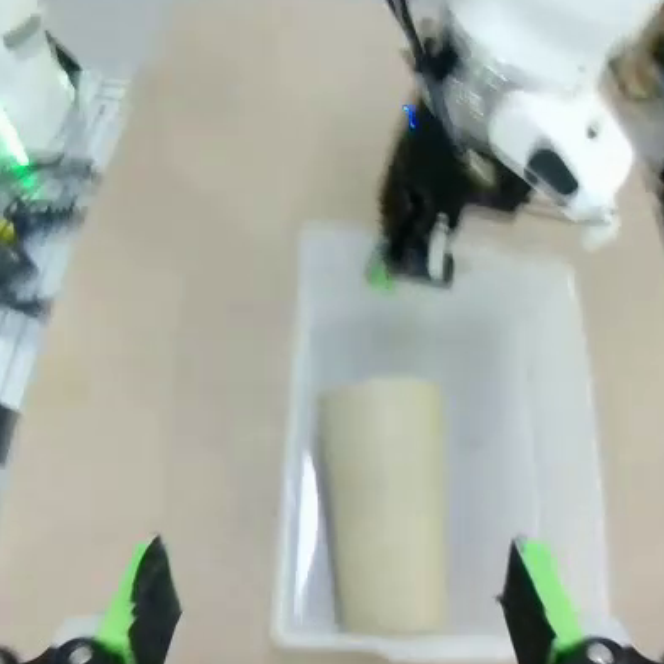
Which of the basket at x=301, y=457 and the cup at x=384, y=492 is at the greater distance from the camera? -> The basket
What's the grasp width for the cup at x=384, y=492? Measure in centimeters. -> 7.6 centimeters
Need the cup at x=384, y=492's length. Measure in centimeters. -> 15.9 centimeters
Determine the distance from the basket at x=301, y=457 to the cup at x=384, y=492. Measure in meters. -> 0.100 meters
